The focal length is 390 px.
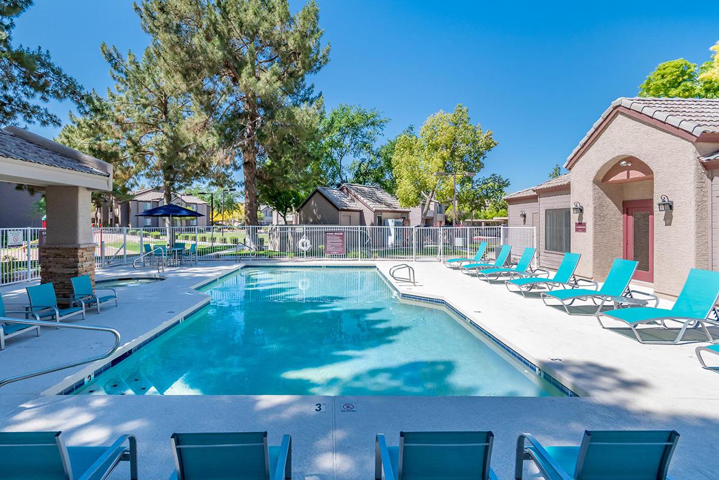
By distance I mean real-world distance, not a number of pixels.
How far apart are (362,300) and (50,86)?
1179 centimetres

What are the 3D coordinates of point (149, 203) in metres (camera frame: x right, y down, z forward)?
(-28.75, -4.96, 53.09)

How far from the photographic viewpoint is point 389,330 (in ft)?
26.3

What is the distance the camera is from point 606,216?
1139 centimetres

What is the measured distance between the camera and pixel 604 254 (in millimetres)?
11367

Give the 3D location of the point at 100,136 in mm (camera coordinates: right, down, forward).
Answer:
(-14949, -5962, 22375)

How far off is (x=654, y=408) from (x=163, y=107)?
26777 millimetres

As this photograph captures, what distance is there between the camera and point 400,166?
26.6 m

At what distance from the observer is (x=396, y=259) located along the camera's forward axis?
19984 millimetres

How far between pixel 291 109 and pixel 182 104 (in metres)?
8.17

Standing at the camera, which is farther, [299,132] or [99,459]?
[299,132]

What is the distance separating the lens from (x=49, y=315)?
23.5 ft

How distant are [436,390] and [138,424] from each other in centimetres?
344

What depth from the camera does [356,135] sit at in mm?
45125

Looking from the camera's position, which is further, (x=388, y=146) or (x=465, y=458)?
(x=388, y=146)

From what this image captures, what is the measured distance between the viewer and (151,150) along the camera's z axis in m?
23.0

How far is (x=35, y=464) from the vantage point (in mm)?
2012

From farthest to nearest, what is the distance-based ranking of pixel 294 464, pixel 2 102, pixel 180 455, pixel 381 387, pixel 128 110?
pixel 128 110, pixel 2 102, pixel 381 387, pixel 294 464, pixel 180 455

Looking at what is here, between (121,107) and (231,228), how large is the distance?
10.3 meters

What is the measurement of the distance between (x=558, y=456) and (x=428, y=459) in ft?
3.45

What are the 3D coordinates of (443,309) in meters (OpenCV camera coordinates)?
(2.04, 1.70, 9.45)

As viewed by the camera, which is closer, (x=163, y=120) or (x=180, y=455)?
(x=180, y=455)

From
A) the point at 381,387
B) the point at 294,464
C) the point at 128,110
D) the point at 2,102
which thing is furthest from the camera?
the point at 128,110
